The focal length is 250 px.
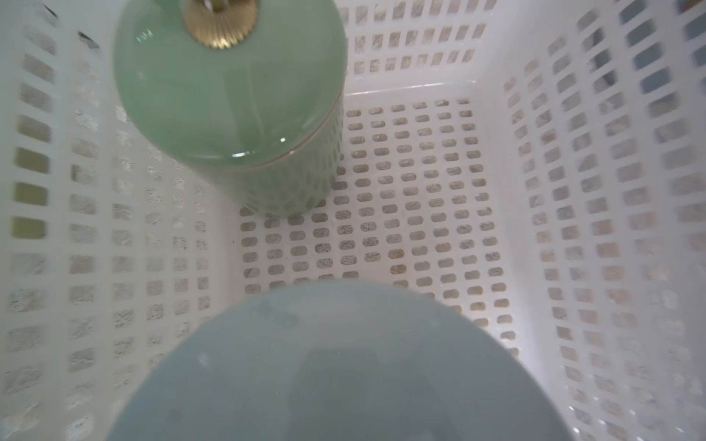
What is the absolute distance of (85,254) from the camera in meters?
0.080

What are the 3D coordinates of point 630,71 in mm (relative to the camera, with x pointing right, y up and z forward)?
(122, 63, 105)

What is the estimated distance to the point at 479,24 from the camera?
0.148 m

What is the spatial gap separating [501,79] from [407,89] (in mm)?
61

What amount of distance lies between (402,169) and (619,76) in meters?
0.103

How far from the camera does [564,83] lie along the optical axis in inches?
5.20

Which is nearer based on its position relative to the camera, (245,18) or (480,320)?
(245,18)

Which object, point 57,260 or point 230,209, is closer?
point 57,260

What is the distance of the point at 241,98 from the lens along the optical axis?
7.2cm

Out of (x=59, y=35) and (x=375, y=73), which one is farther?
(x=375, y=73)

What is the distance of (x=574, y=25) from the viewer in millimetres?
121

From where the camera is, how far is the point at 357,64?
0.158m

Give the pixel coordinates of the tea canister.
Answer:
(344, 362)

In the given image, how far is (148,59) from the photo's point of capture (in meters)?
0.071

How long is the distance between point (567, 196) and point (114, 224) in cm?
21.8

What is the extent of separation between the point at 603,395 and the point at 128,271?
0.227 meters

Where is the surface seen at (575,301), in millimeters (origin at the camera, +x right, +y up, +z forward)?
(130, -39, 138)

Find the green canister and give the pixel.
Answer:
(230, 95)

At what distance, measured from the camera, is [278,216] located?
15.0 cm
